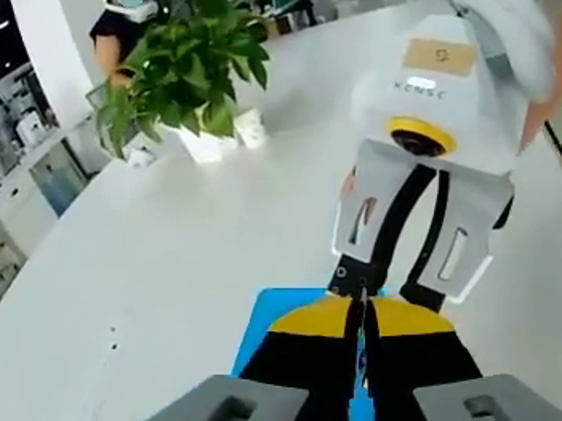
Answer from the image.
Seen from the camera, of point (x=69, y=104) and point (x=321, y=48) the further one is point (x=69, y=104).
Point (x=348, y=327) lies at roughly 10 centimetres from the camera.
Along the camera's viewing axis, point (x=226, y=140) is 70 centimetres out.
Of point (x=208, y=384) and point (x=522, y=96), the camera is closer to point (x=208, y=384).
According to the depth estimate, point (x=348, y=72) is 83 centimetres from the camera.
